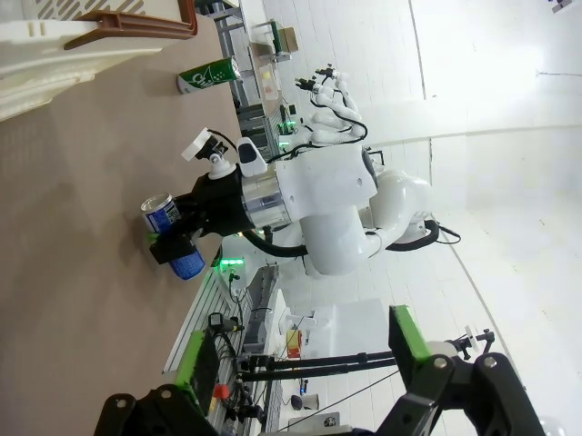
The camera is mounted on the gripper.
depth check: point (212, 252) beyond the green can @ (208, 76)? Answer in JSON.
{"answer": true}

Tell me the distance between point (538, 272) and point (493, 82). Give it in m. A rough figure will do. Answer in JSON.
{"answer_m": 2.4}

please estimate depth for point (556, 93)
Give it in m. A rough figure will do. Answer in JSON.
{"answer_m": 3.3}

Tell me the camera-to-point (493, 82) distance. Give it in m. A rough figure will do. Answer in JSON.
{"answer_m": 3.4}

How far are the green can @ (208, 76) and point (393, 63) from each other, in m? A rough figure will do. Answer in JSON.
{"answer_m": 3.6}

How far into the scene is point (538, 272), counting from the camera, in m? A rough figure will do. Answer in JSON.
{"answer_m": 2.9}

